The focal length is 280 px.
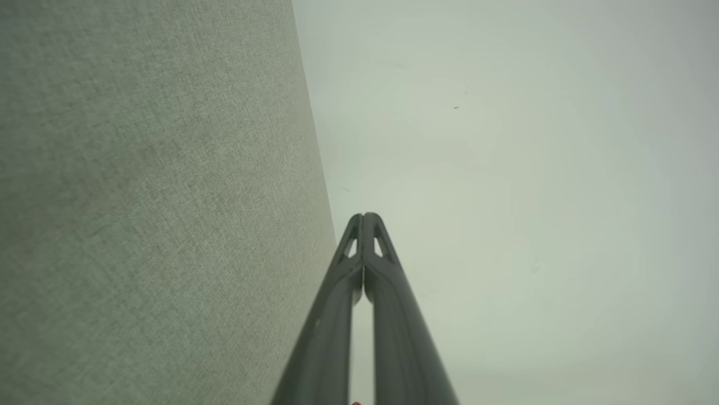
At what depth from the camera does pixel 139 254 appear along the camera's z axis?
0.143m

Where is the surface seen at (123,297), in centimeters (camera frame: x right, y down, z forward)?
(-12.3, 4.3, 13.6)

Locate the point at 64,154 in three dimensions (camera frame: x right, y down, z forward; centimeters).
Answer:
(-12.7, -2.6, 11.0)

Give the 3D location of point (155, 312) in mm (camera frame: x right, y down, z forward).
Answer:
(-117, 56, 151)

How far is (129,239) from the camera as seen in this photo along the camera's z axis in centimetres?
13.8

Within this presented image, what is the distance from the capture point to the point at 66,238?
0.112 meters

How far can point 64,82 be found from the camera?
109mm

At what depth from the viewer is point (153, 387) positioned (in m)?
0.150

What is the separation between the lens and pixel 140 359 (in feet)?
0.472

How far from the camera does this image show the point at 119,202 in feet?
0.434

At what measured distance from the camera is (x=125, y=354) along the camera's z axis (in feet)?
0.448

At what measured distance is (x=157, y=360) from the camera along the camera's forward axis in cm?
15.3
